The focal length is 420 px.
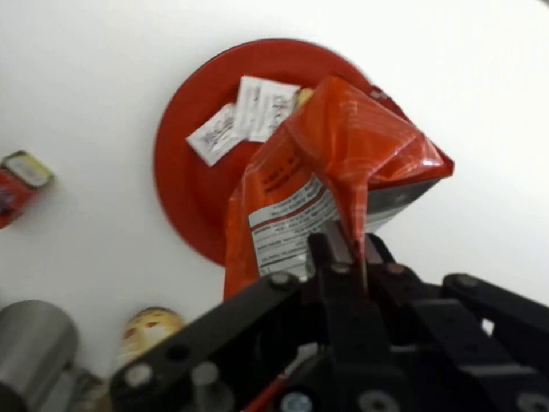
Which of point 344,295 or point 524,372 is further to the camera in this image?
point 344,295

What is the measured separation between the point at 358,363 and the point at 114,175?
1.406ft

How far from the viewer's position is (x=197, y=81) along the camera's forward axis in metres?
0.423

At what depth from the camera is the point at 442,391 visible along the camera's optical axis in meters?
0.087

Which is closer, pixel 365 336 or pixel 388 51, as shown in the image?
pixel 365 336

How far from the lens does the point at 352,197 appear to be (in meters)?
0.148

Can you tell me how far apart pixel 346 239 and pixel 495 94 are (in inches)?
15.45

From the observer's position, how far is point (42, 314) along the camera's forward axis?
0.494 meters

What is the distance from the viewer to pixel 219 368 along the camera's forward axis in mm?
92

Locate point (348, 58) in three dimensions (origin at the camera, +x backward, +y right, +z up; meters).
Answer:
(-0.433, 0.076, 0.151)

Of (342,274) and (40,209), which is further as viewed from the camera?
(40,209)

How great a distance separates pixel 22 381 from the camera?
433mm

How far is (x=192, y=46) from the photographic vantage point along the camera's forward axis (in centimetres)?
42.2

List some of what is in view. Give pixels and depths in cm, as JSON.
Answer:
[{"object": "counter", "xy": [96, 258], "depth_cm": 49.3}]

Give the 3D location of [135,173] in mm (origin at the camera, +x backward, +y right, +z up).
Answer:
(-461, -154, 36)

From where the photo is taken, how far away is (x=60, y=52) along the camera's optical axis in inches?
16.43

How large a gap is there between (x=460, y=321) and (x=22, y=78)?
470 millimetres

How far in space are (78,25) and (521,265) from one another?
0.563m
